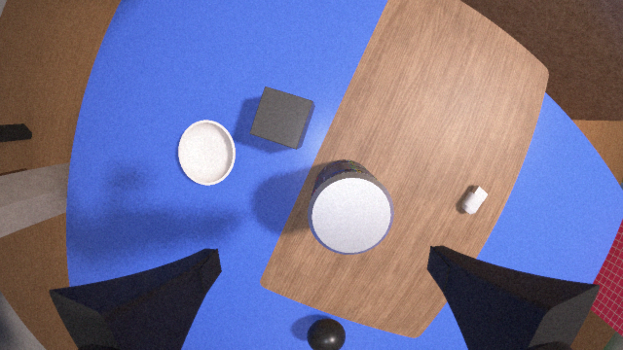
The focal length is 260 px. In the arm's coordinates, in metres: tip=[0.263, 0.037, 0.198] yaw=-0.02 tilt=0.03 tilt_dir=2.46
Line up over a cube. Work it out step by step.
Cube: pixel (282, 118)
Going straight down, the gripper lands at: (326, 205)
Offset right in the picture ≈ -0.044 m
Offset up in the picture ≈ 0.075 m
Picture right, in the arm's axes = (cos(yaw), sin(yaw)) = (cos(-0.02), sin(-0.02)) = (1.000, -0.020)
Picture up, in the arm's axes = (-sin(yaw), cos(yaw)) = (0.020, 1.000)
Move = offset right * picture right + offset up * picture up = -0.044 * (1.000, -0.020) + 0.075 * (0.020, 1.000) = (-0.042, 0.076) m
Target = tip + move = (0.263, 0.037) + (-0.042, 0.076) = (0.221, 0.113) m
Distance to move = sqrt((-0.042)^2 + 0.076^2) = 0.087 m
Lined up before moving (within 0.02 m)? 0.087 >= 0.02, so no
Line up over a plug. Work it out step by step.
Plug: pixel (474, 199)
Going straight down, the gripper lands at: (326, 205)
Offset right in the picture ≈ 0.196 m
Offset up in the picture ≈ -0.025 m (measured parallel to the ground, though from here the point appears above the landing spot)
Picture right, in the arm's axes = (cos(yaw), sin(yaw)) = (cos(-0.02), sin(-0.02)) = (1.000, -0.020)
Picture up, in the arm's axes = (-sin(yaw), cos(yaw)) = (0.020, 1.000)
Move = offset right * picture right + offset up * picture up = 0.196 * (1.000, -0.020) + (-0.025) * (0.020, 1.000) = (0.196, -0.029) m
Target = tip + move = (0.263, 0.037) + (0.196, -0.029) = (0.459, 0.008) m
Distance to move = sqrt(0.196^2 + (-0.029)^2) = 0.198 m
Lined up before moving (within 0.02 m)? 0.198 >= 0.02, so no
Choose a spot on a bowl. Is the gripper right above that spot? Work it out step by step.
Bowl: pixel (206, 152)
Going straight down, the gripper lands at: (326, 205)
Offset right in the picture ≈ -0.155 m
Offset up in the picture ≈ 0.040 m
Picture right, in the arm's axes = (cos(yaw), sin(yaw)) = (cos(-0.02), sin(-0.02)) = (1.000, -0.020)
Picture up, in the arm's axes = (-sin(yaw), cos(yaw)) = (0.020, 1.000)
Move = offset right * picture right + offset up * picture up = -0.155 * (1.000, -0.020) + 0.040 * (0.020, 1.000) = (-0.154, 0.043) m
Target = tip + move = (0.263, 0.037) + (-0.154, 0.043) = (0.109, 0.080) m
Distance to move = sqrt((-0.154)^2 + 0.043^2) = 0.160 m
Lined up (within 0.02 m)? 0.160 >= 0.02, so no
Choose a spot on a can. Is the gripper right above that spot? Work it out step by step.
Can: pixel (349, 208)
Going straight down, the gripper lands at: (326, 205)
Offset right in the picture ≈ 0.019 m
Offset up in the picture ≈ -0.003 m
Picture right, in the arm's axes = (cos(yaw), sin(yaw)) = (cos(-0.02), sin(-0.02)) = (1.000, -0.020)
Picture up, in the arm's axes = (-sin(yaw), cos(yaw)) = (0.020, 1.000)
Move = offset right * picture right + offset up * picture up = 0.019 * (1.000, -0.020) + (-0.003) * (0.020, 1.000) = (0.019, -0.003) m
Target = tip + move = (0.263, 0.037) + (0.019, -0.003) = (0.282, 0.034) m
Distance to move = sqrt(0.019^2 + (-0.003)^2) = 0.019 m
Lined up (within 0.02 m)? 0.019 < 0.02, so yes
